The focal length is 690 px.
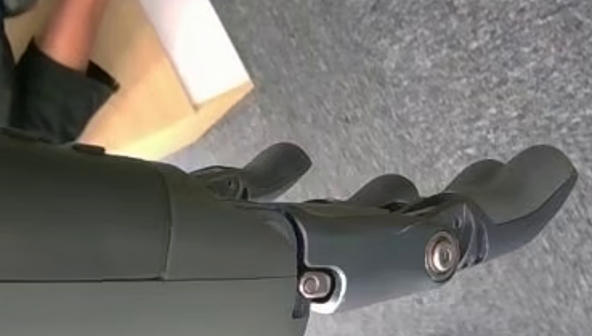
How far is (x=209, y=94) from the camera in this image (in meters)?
1.875

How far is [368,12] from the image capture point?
1274 millimetres

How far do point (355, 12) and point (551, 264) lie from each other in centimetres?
58.6

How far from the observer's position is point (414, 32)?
118.6 cm

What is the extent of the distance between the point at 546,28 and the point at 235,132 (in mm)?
1326

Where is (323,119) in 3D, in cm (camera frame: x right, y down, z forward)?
(6.8, -11.6, 163.2)

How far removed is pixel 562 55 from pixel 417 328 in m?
0.975

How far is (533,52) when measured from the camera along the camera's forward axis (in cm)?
97.4

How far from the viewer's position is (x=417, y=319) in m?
1.706

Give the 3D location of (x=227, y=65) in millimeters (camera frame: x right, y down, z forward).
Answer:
(-179, -277, 1862)

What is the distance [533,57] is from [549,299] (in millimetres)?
481

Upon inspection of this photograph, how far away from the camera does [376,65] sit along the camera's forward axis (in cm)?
134.1

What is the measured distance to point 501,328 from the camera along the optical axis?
4.622 feet

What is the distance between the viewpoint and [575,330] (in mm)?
1202

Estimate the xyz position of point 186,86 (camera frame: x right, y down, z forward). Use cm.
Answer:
(-28.7, -22.3, 188.5)

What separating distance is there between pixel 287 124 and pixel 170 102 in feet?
1.019

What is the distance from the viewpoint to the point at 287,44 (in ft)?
5.246
